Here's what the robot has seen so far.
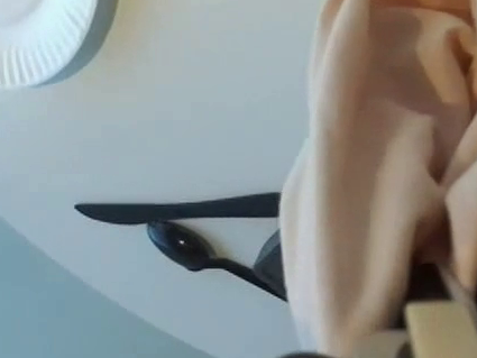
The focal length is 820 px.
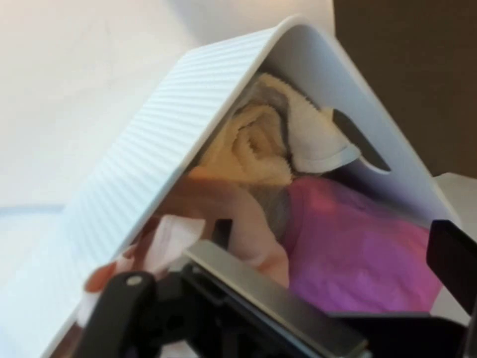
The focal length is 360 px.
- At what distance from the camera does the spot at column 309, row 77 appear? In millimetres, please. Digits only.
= 265
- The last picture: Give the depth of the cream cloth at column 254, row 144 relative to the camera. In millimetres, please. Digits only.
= 313
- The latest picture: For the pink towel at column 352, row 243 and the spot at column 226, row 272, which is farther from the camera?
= pink towel at column 352, row 243
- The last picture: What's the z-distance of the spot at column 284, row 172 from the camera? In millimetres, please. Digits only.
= 321
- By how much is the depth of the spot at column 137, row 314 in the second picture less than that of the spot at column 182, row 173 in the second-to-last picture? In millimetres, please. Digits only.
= 503
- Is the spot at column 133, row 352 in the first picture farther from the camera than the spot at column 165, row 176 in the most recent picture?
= Yes.
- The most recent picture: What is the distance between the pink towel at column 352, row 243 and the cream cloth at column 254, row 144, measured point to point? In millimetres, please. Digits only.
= 130
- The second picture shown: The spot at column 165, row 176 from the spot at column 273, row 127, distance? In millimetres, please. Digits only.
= 154
